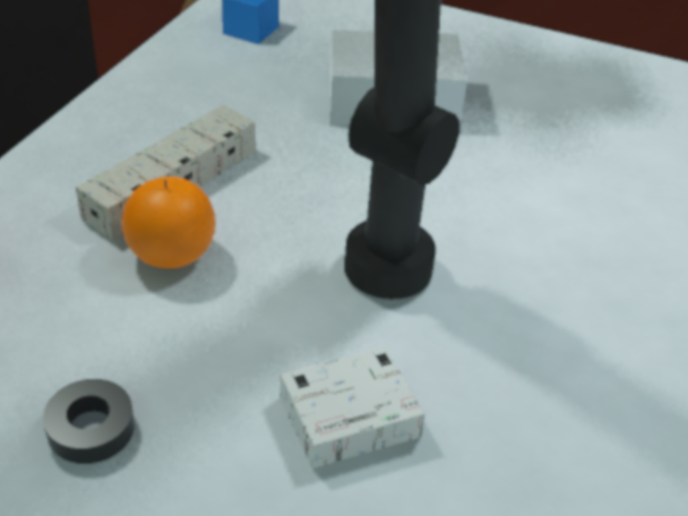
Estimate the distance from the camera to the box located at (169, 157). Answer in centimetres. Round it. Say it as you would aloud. ninety centimetres
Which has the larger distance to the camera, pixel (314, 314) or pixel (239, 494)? pixel (314, 314)
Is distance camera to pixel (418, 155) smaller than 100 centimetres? yep
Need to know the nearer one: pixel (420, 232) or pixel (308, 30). pixel (420, 232)
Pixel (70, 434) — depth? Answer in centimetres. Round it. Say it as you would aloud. sixty-seven centimetres
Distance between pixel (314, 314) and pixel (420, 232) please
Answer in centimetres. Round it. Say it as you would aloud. twelve centimetres
